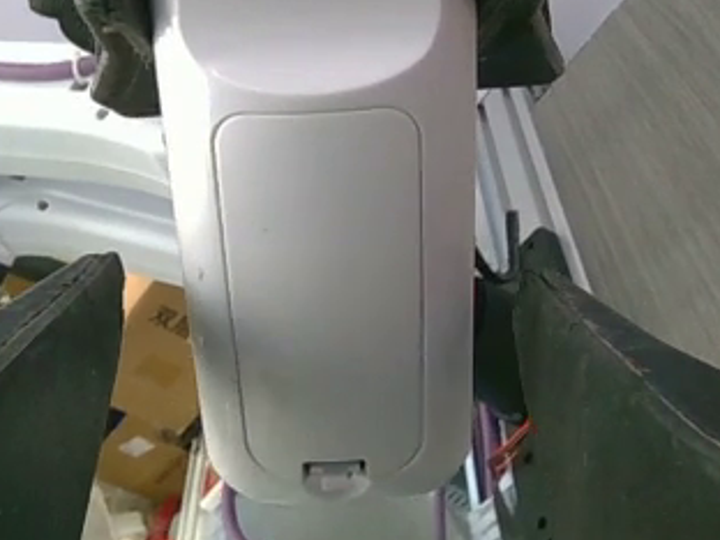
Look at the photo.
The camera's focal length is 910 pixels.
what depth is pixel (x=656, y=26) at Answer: 568mm.
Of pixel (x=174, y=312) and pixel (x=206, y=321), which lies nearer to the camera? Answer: Pixel (x=206, y=321).
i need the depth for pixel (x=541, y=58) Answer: 155mm.
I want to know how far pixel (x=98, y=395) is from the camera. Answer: 133mm.
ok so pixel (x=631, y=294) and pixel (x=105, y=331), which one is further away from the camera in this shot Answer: Pixel (x=631, y=294).
